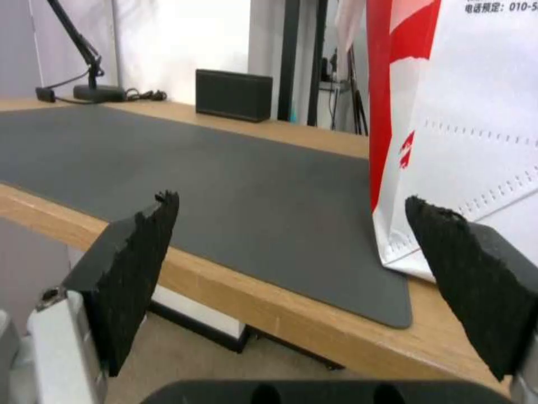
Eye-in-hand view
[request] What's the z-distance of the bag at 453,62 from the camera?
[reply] Approximately 0.201 meters.
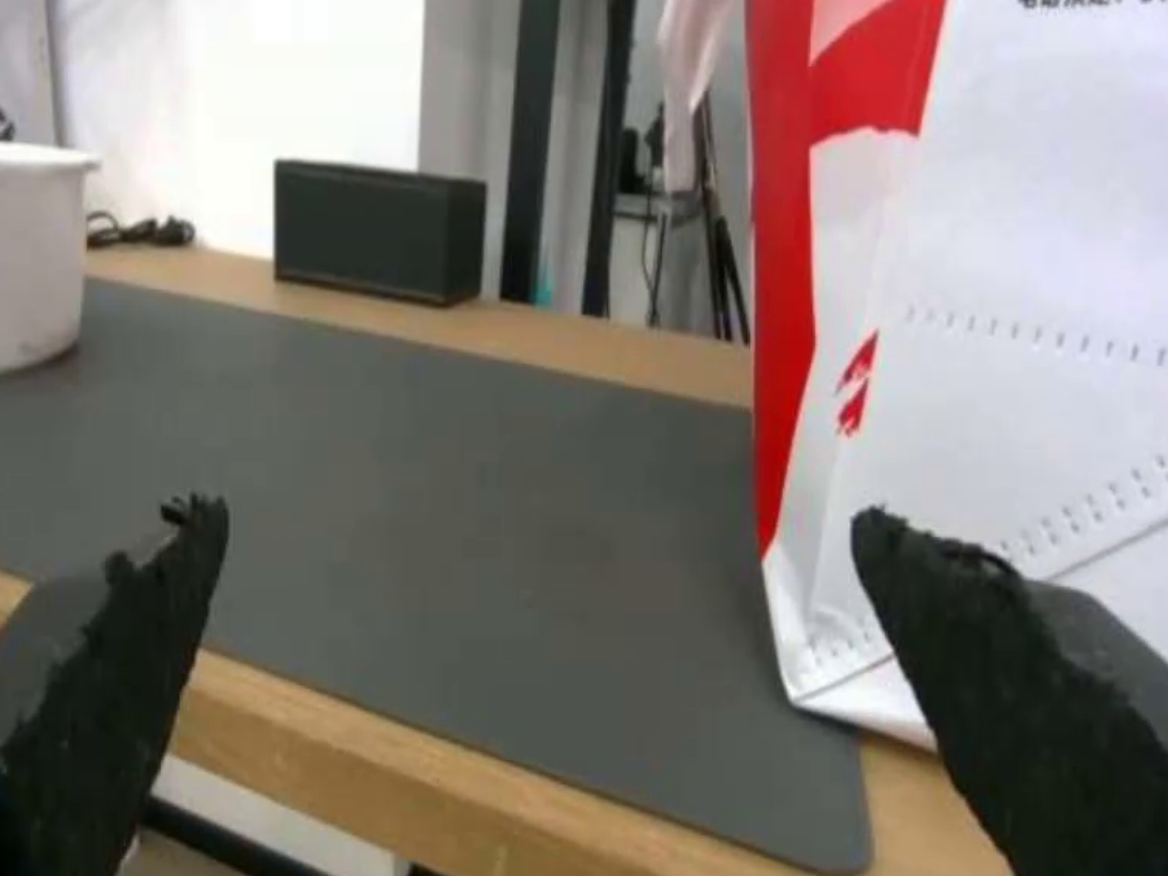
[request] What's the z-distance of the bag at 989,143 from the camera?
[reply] Approximately 0.200 meters.
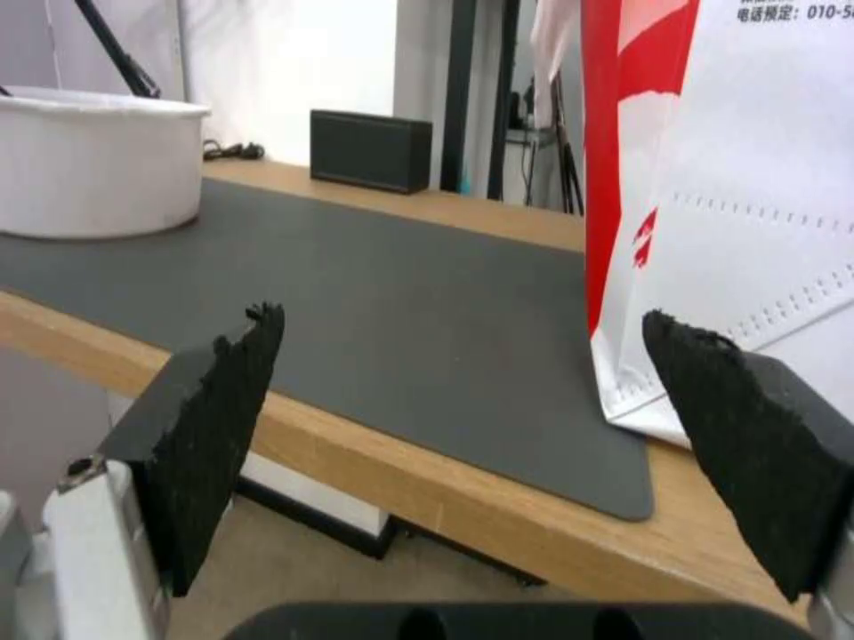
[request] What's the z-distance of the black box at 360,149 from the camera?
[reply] Approximately 0.784 meters.
